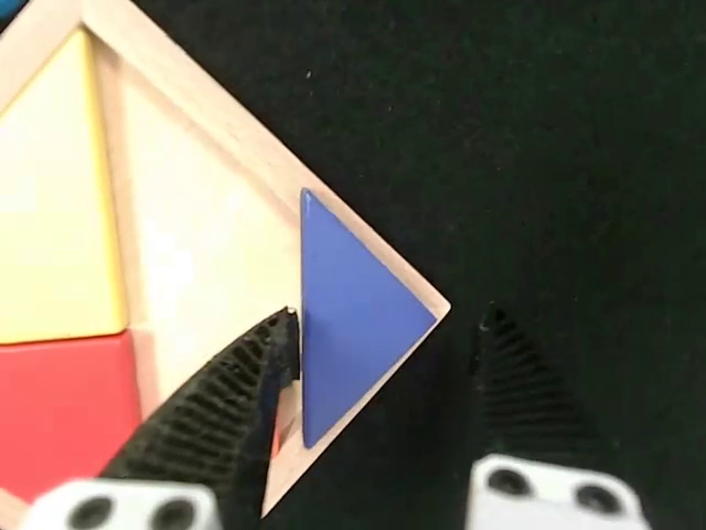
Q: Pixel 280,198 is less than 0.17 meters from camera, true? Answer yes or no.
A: Yes.
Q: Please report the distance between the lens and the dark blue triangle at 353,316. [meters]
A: 0.123
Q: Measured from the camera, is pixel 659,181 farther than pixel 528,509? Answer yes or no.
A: Yes.
